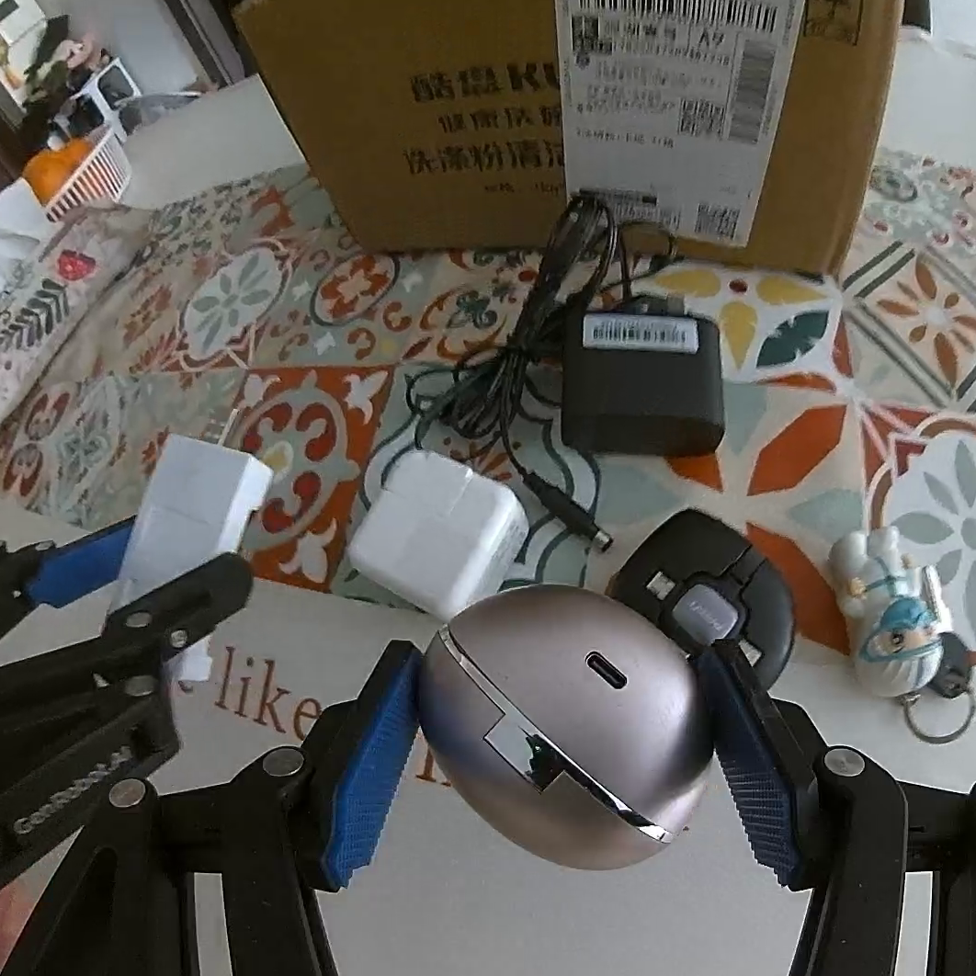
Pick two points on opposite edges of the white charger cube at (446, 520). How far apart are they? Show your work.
Physical span: about 4.6 cm
Edge pixels: (403, 603), (474, 470)
Span in pixels = sqrt((474 - 403)^2 + (603 - 470)^2) = 151 px
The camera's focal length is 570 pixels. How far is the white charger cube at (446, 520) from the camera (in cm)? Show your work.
Distance from the camera = focal length * physical span / span in pixels = 570 * 4.6 / 151 = 17.4 cm
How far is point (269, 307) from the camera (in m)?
0.266
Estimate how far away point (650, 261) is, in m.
0.231
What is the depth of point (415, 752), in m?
0.169
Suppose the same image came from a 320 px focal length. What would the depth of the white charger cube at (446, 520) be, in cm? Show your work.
Distance from the camera = focal length * physical span / span in pixels = 320 * 4.6 / 151 = 9.7 cm
